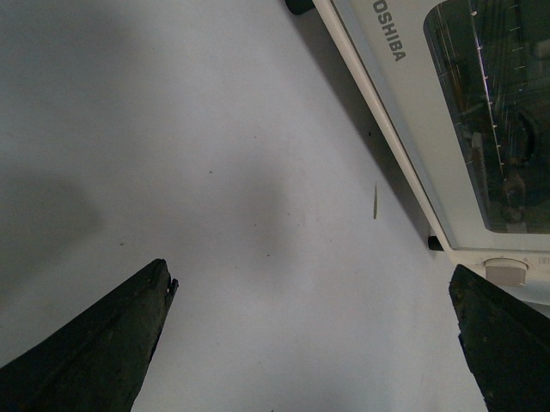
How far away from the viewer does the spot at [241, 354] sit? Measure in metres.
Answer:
around 0.153 m
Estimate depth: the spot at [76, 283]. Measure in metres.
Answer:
around 0.102 m
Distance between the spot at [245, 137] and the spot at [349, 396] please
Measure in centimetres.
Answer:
around 18.7 cm
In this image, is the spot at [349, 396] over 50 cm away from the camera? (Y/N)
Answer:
N
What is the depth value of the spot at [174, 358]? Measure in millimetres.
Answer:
around 125 mm
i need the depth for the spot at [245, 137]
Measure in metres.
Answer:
around 0.164 m
